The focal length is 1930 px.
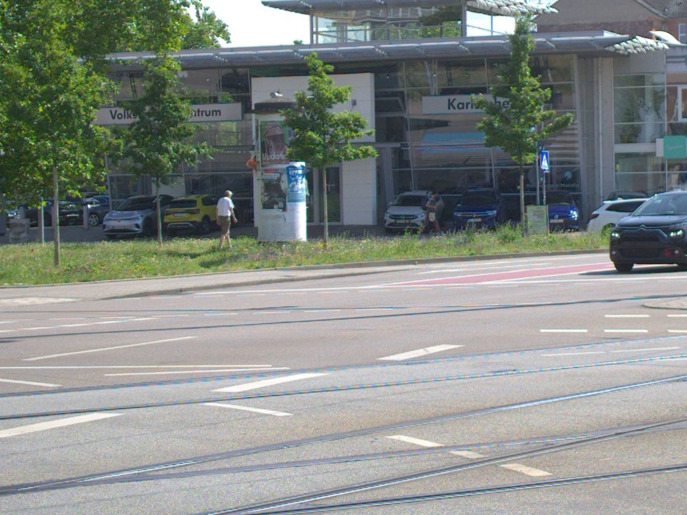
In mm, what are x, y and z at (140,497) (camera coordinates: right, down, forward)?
(-1046, 1234, 10019)

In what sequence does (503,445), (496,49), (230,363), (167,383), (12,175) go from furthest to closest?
(496,49) → (12,175) → (230,363) → (167,383) → (503,445)

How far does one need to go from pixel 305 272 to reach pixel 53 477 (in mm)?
27188

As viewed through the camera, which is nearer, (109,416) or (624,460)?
(624,460)

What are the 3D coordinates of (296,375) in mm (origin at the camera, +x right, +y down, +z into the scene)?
(-400, 1001, 16568)

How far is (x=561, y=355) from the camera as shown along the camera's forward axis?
59.3ft

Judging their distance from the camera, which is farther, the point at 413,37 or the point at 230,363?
the point at 413,37

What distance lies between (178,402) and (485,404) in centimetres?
235

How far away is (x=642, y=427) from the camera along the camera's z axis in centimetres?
1256

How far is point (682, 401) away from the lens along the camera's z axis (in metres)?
14.0

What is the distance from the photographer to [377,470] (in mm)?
10911

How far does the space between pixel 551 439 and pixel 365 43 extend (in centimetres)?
6649

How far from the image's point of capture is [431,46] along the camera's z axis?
75.1 m

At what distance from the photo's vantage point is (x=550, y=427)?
12.6m

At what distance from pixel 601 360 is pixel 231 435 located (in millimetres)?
5643

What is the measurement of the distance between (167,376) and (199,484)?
5.93 m

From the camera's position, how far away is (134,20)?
54.3 m

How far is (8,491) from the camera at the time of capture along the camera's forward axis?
10426mm

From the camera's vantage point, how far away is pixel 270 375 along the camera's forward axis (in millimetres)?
16566

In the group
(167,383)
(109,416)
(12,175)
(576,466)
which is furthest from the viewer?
(12,175)

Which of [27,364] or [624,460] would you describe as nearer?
[624,460]

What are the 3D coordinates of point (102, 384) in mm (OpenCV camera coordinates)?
(-1980, 1042, 15957)

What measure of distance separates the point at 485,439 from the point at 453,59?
6599cm
